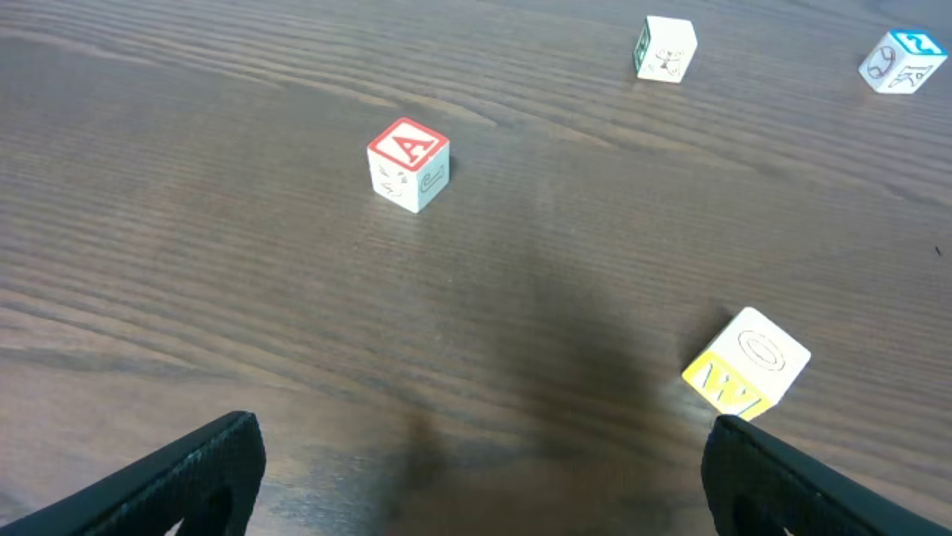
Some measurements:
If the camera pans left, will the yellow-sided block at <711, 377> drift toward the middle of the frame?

no

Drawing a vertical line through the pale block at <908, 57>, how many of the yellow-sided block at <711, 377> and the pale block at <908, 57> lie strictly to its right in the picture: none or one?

none

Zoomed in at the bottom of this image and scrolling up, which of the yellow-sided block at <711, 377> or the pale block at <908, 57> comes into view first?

the yellow-sided block

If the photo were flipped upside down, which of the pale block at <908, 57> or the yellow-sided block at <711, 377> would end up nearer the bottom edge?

the pale block

